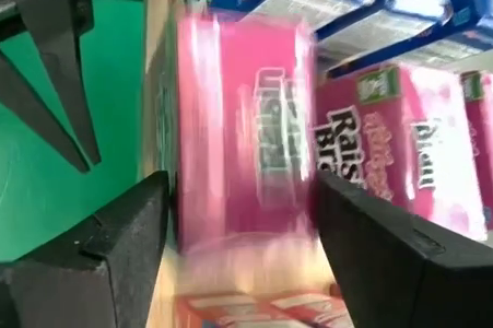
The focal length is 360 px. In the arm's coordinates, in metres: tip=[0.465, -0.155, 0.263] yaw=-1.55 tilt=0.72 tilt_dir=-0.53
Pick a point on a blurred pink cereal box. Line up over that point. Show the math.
Blurred pink cereal box: pixel (244, 142)
Going straight down, the gripper lands at: (249, 189)
Error right in the picture ≈ -0.007 m
Error up in the picture ≈ 0.012 m
Picture right, in the arm's axes = (cos(yaw), sin(yaw)) = (cos(-1.55), sin(-1.55)) = (0.021, -1.000)
Picture up, in the arm's axes = (-sin(yaw), cos(yaw)) = (1.000, 0.021)
Move = error right · picture right + error up · picture up = -0.007 · (0.021, -1.000) + 0.012 · (1.000, 0.021) = (0.012, 0.007) m
New position = tip + move = (0.465, -0.155) + (0.012, 0.007) = (0.477, -0.148) m
Length of the move = √(0.012² + 0.007²) = 0.014 m
Lined up before moving (within 0.02 m)? 0.014 < 0.02, so yes
